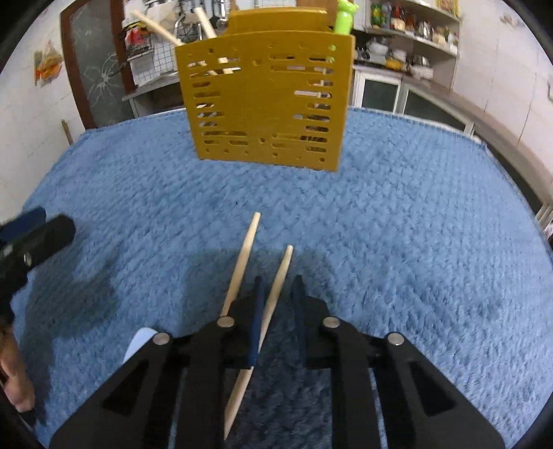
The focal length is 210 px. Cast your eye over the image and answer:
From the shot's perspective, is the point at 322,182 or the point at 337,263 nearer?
the point at 337,263

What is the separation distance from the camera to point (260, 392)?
0.281 feet

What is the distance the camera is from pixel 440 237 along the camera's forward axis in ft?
0.468

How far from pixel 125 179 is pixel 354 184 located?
25.7cm

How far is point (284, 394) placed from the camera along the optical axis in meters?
0.085

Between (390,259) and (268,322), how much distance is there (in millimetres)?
92

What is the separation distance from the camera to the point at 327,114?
0.154 m

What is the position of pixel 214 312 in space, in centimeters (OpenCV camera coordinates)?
(-3.7, 5.0, 11.4)

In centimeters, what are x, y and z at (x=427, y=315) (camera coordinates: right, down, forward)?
(9.8, 5.8, 10.4)

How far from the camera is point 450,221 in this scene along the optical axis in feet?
0.503

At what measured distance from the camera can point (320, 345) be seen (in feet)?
0.225

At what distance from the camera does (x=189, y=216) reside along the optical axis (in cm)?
16.2

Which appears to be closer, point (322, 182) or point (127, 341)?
point (127, 341)

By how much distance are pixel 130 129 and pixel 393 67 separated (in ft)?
4.729

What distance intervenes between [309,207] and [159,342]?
138 millimetres

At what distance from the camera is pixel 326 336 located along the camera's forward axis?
0.239 ft

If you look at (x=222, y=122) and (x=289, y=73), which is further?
(x=222, y=122)
